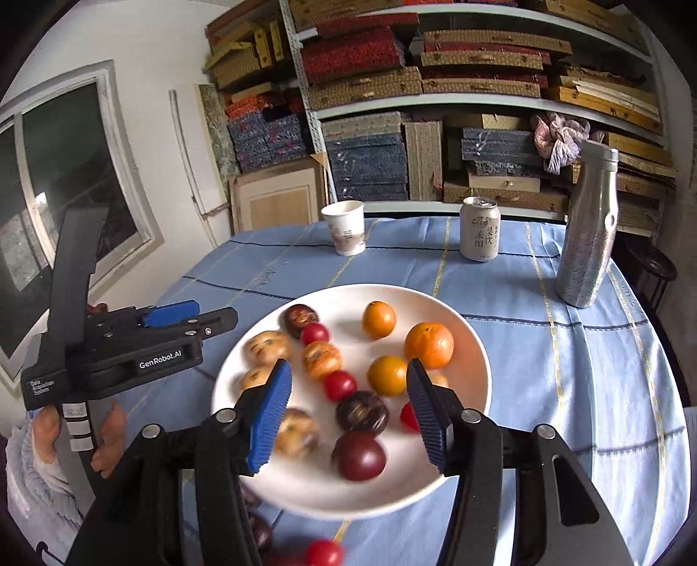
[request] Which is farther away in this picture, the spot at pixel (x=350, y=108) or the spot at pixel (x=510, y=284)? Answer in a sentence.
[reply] Between the spot at pixel (x=350, y=108) and the spot at pixel (x=510, y=284), the one lying at greater depth is the spot at pixel (x=350, y=108).
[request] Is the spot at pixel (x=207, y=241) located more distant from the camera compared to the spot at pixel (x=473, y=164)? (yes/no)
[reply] Yes
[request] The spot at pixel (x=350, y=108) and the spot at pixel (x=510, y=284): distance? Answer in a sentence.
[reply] The distance of the spot at pixel (x=350, y=108) from the spot at pixel (x=510, y=284) is about 1.129 metres.
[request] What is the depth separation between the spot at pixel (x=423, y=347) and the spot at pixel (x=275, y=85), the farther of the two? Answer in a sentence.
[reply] The difference in camera distance, the spot at pixel (x=275, y=85) minus the spot at pixel (x=423, y=347), is 1.026 metres.
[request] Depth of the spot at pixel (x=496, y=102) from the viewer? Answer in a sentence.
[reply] The camera is separated from the spot at pixel (x=496, y=102) by 0.777 metres.
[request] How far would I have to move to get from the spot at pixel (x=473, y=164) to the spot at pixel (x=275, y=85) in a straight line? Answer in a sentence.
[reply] The spot at pixel (x=275, y=85) lies at a distance from the spot at pixel (x=473, y=164) of about 1.280 metres.
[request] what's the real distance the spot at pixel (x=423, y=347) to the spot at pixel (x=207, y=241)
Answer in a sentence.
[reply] The spot at pixel (x=423, y=347) and the spot at pixel (x=207, y=241) are 1.544 metres apart.
